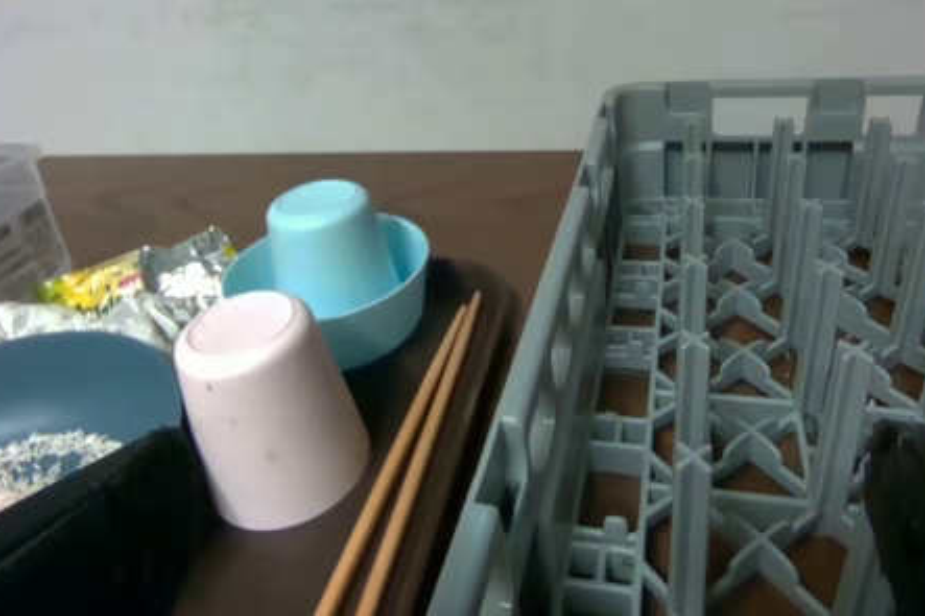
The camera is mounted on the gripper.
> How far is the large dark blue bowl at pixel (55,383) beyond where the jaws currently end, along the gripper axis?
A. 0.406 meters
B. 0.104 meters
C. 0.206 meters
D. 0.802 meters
C
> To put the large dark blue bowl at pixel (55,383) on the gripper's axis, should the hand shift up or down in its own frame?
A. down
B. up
A
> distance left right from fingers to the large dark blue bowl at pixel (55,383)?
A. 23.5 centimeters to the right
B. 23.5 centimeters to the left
B
